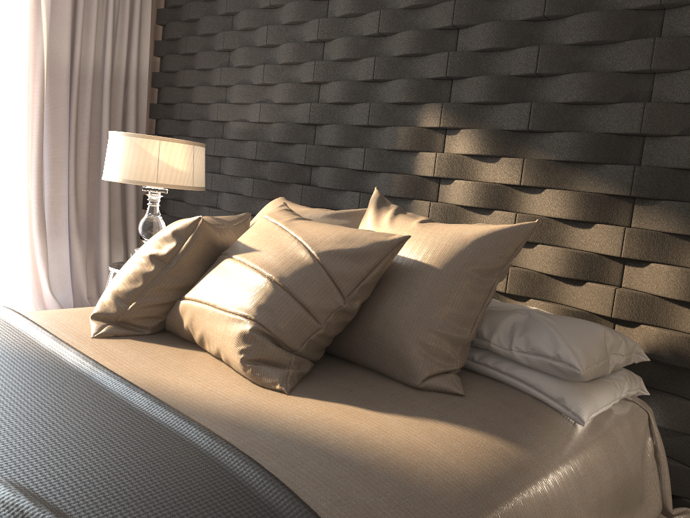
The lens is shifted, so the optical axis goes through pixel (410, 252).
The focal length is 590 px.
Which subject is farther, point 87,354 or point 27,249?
point 27,249

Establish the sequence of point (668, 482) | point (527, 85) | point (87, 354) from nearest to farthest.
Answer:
point (87, 354) → point (668, 482) → point (527, 85)

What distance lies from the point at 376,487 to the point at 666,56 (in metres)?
1.54

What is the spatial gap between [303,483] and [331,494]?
0.17ft

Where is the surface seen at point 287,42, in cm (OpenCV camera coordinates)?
(-62, -106, 298)

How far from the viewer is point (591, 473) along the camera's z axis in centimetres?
140

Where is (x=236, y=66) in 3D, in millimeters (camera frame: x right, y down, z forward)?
(-962, -1032, 3281)

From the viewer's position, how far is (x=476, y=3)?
2288 millimetres

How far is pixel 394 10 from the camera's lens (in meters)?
2.54

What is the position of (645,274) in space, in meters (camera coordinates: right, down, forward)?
(0.75, 0.07, 1.90)

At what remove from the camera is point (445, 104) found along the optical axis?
236cm

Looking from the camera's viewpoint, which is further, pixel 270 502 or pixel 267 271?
pixel 267 271

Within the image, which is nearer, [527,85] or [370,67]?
[527,85]

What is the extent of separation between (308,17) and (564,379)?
2.18 metres

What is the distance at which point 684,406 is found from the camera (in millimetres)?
1803

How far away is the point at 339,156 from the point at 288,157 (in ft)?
1.22

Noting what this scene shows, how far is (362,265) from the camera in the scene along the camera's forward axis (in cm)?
155

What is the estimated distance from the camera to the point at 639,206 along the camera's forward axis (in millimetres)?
1924

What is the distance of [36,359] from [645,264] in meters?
1.72

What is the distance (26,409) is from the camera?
3.66 feet

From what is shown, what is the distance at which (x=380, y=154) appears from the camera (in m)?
2.60

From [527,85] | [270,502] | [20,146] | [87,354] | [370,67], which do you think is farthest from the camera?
[20,146]

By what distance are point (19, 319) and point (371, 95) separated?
1637mm
